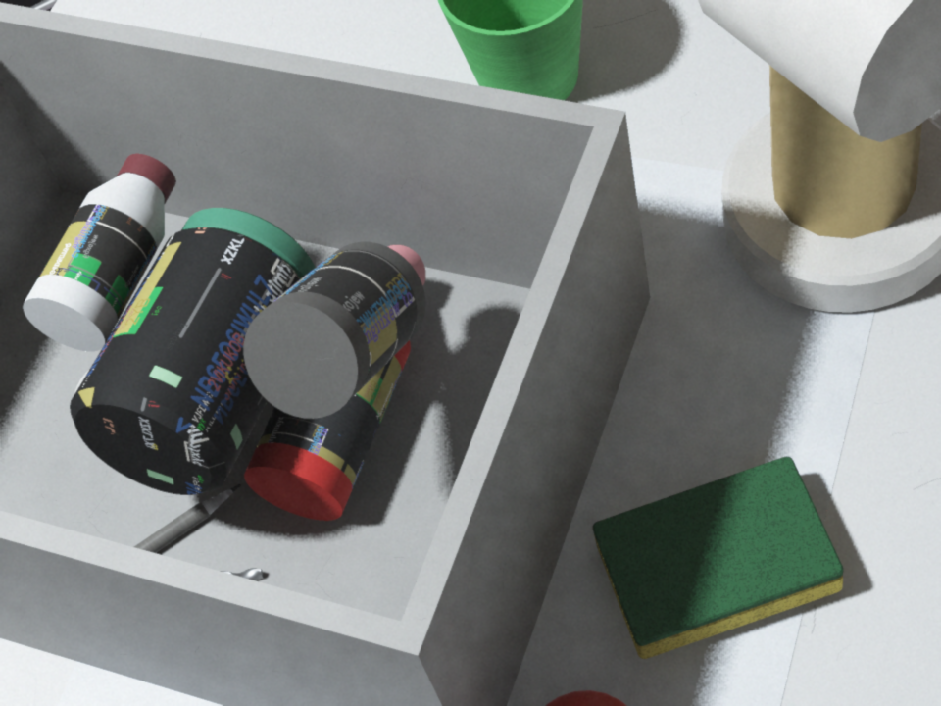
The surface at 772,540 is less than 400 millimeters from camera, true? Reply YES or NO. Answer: NO.
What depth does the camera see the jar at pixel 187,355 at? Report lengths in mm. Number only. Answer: 892
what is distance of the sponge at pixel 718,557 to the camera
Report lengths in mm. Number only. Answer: 909
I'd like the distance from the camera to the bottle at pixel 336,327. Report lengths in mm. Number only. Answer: 841
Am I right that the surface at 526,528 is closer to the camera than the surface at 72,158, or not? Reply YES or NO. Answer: YES.
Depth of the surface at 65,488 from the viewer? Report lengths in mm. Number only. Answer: 1019
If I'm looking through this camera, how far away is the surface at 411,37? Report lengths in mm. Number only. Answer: 1163
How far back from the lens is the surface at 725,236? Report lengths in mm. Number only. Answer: 1041
